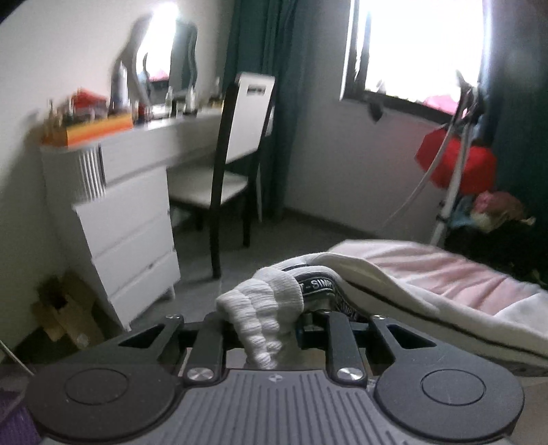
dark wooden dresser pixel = not in this picture
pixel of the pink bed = [456, 270]
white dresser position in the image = [127, 219]
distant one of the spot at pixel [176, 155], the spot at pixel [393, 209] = spot at pixel [393, 209]
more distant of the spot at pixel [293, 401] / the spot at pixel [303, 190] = spot at pixel [303, 190]
